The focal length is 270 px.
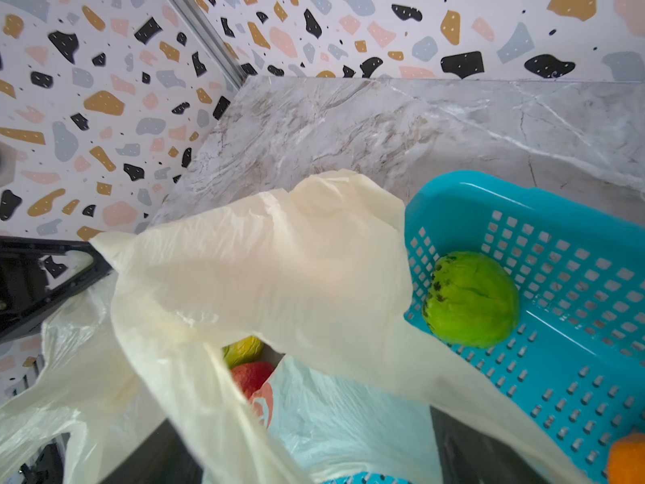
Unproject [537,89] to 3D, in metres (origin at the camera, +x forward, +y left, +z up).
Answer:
(0.315, -0.254, 0.168)

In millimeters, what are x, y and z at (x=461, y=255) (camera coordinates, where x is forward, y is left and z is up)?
(222, -114, -11)

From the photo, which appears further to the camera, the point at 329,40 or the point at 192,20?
the point at 192,20

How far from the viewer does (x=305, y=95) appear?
1.694ft

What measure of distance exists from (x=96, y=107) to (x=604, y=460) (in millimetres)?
808

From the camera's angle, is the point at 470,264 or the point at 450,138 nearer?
the point at 470,264

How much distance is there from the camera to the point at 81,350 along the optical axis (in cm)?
18.0

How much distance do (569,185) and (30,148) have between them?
78.9cm

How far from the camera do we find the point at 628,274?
0.548ft

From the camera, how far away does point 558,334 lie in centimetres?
22.3

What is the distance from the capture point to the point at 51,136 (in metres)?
0.49

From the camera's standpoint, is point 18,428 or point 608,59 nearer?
point 18,428

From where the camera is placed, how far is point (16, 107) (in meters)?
0.45

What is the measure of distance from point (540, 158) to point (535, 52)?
0.443 ft

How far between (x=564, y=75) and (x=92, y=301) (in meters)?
0.52

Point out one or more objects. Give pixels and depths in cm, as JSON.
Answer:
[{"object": "green fruit", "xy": [471, 299], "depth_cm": 20.3}]

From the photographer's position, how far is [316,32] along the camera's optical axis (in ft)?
1.51

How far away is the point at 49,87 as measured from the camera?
0.47 m
